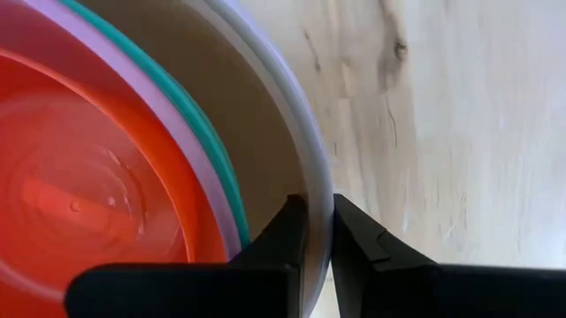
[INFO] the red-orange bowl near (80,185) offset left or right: 9.4 cm to the left
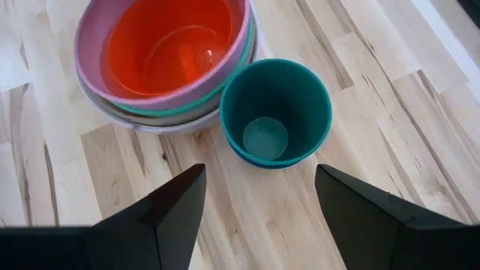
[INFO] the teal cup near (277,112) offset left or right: 3.0 cm to the right
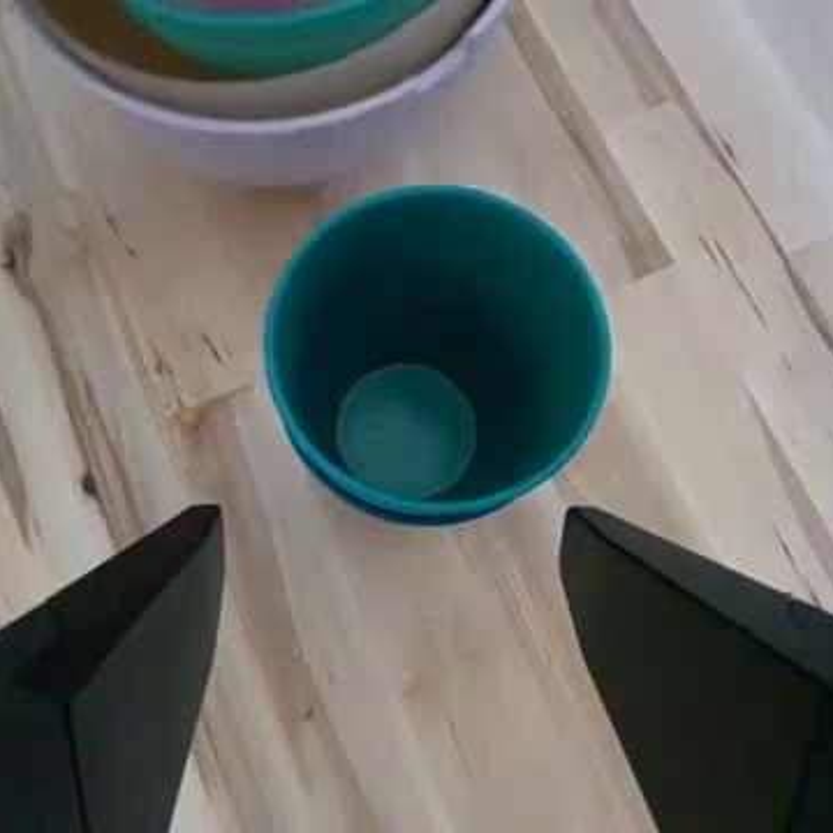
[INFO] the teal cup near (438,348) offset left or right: 2.9 cm to the right
